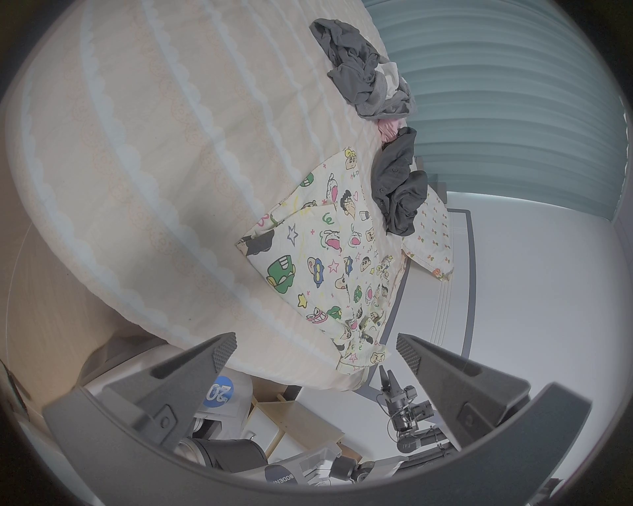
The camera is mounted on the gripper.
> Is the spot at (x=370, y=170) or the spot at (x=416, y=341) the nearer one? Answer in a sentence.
The nearer one is the spot at (x=416, y=341).
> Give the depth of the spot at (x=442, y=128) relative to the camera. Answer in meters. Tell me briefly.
Estimated at 0.938 m.
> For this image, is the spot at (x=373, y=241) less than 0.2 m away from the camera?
No
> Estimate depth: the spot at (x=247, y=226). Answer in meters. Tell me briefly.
Roughly 0.179 m.
